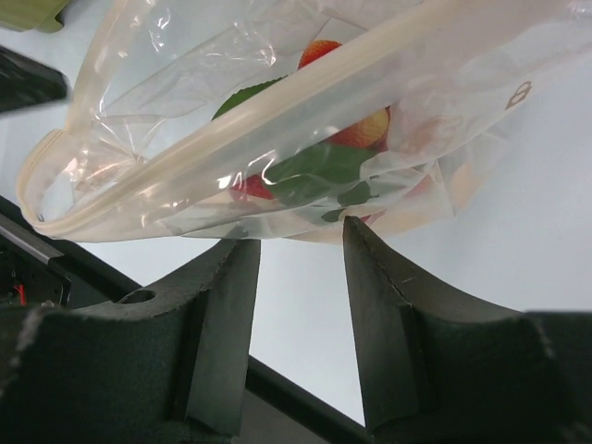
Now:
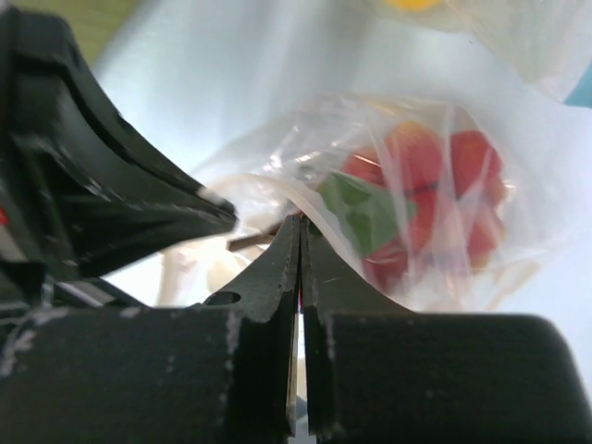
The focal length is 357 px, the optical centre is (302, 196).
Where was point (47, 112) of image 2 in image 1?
moved
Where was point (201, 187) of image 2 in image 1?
moved
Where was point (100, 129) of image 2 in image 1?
moved
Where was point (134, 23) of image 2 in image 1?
out of view
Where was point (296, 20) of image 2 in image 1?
out of view
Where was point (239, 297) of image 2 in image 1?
on the gripper
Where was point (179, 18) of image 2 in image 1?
out of view
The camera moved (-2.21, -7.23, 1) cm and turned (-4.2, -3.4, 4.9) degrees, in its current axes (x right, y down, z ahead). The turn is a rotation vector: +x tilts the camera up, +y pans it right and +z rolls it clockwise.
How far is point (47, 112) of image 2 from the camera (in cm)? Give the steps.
Match in image 1: it moved, so can't triangulate
Depth by eye: about 10.0 cm
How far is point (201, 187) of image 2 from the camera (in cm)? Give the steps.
Match in image 1: it moved, so can't triangulate
Depth by eye: about 17.9 cm
